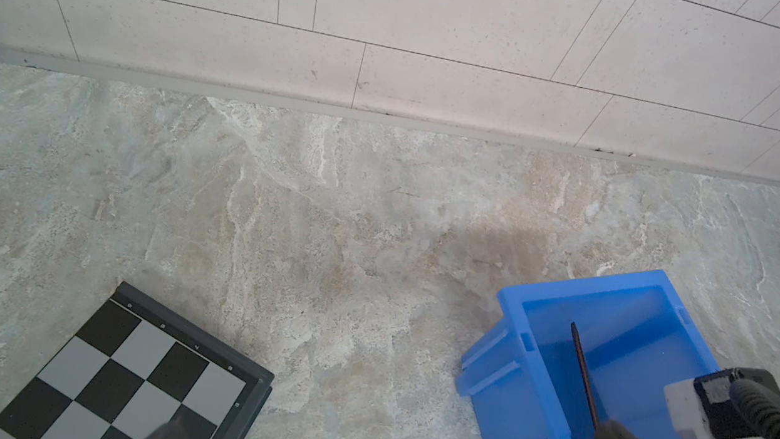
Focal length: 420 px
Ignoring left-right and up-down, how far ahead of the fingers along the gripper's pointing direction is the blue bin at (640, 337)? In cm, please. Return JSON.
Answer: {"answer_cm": 19.5}
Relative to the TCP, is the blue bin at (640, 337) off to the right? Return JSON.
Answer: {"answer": true}
